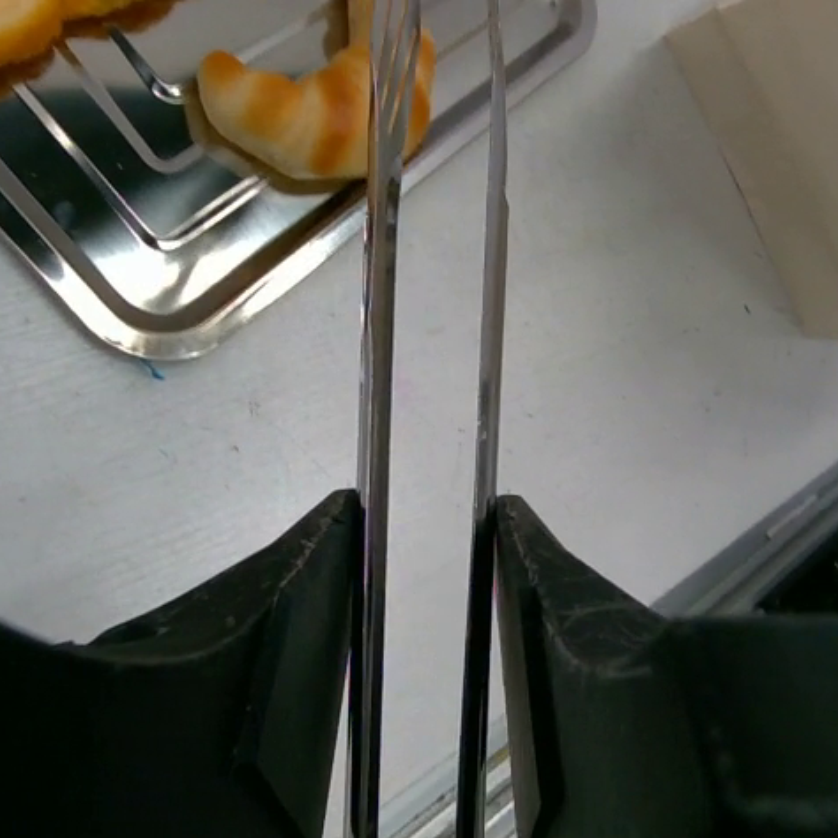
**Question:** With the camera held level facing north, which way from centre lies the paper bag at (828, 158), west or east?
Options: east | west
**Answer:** east

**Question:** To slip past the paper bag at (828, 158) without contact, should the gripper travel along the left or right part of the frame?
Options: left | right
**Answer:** left

